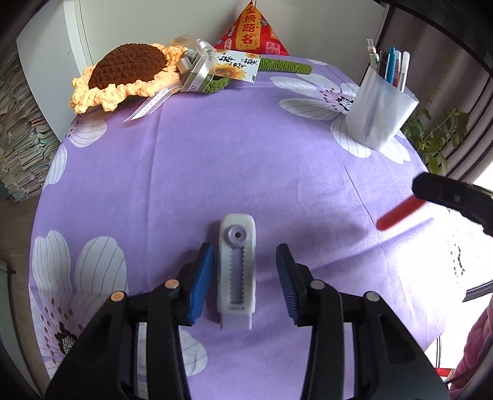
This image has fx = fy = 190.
(1) The purple cloth near x=132, y=199 is how far from the white correction-tape dispenser near x=237, y=282? [mm] No need to be exact. Number only.
Solution: 114
(2) The white correction-tape dispenser width? [mm] No need to be exact. Number only.
Solution: 23
(3) Can you tell how far the white correction-tape dispenser is from the camera? [mm] No need to be exact. Number only.
Solution: 111
